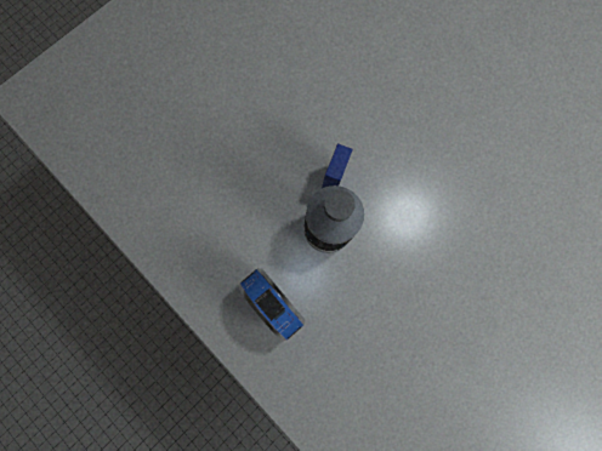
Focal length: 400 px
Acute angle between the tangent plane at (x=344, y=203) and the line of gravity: 90°
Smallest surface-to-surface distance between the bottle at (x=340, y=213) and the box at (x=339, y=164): 1.3 cm
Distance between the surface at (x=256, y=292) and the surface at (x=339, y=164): 17.5 cm
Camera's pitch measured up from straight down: 11°
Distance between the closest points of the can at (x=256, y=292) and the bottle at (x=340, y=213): 6.7 cm
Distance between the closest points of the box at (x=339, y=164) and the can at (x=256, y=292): 12.9 cm
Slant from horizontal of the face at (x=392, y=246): 0°
